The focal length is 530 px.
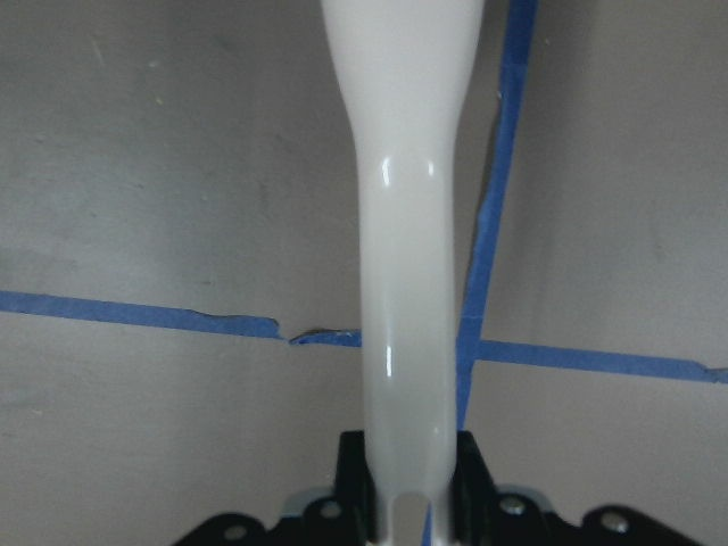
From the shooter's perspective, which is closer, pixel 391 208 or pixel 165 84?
pixel 391 208

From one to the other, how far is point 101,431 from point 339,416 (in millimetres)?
116

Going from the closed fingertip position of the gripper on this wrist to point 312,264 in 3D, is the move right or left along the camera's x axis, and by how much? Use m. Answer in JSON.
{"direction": "left", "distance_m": 0.035}

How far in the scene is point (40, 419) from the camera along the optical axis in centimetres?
25.3

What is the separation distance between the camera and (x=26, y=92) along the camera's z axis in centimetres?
20.4

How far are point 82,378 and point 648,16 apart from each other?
0.917 feet

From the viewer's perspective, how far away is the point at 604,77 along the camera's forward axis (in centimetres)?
19.7

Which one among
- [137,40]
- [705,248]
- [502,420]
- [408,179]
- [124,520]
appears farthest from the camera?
[124,520]

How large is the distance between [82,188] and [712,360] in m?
0.282

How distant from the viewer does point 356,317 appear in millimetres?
232

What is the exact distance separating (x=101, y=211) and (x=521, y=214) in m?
0.173

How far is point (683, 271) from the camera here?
0.222 metres

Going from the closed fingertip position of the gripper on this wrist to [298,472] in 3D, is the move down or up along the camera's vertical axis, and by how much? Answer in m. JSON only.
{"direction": "down", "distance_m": 0.039}

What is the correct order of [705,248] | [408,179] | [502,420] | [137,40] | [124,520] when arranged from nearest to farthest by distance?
[408,179] < [137,40] < [705,248] < [502,420] < [124,520]

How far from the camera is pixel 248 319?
0.766 feet

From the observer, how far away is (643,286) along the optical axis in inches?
8.84

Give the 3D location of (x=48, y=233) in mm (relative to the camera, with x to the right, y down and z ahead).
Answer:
(-134, -18, 223)

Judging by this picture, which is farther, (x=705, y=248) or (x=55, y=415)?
(x=55, y=415)

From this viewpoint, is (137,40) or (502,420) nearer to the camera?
(137,40)

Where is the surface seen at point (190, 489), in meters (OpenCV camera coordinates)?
(-0.088, 0.108, 0.264)

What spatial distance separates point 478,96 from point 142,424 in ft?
0.692

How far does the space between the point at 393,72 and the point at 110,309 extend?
0.580 ft

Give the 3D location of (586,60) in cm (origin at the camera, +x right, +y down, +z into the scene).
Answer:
(8.2, -8.0, 19.6)

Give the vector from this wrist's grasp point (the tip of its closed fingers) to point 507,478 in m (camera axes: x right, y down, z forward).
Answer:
(0.057, 0.042, 0.097)

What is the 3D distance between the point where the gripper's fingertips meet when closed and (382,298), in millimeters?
64

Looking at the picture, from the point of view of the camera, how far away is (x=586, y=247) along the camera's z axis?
8.64 inches

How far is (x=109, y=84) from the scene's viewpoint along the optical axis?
0.666 feet
